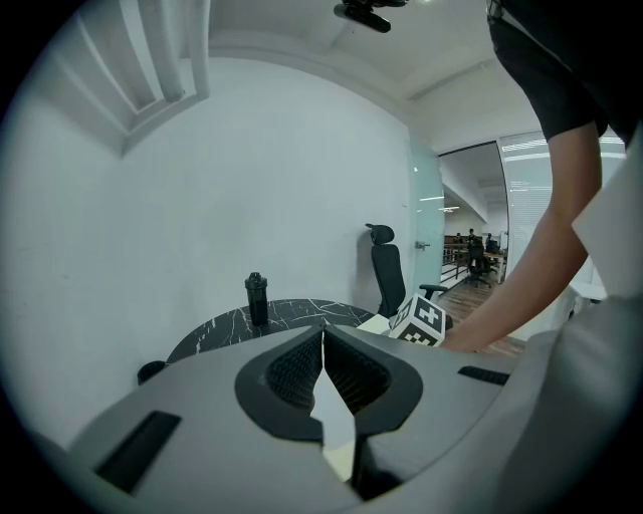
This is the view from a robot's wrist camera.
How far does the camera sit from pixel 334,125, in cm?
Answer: Maybe 101.7 cm.
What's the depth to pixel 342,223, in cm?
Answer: Roughly 112.7 cm.
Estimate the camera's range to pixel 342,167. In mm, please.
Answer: It's 1084 mm away.
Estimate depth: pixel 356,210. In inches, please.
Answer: Roughly 46.4 in from the viewpoint.
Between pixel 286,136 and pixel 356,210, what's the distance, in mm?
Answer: Straight line: 753 mm.
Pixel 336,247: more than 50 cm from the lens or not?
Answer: Yes
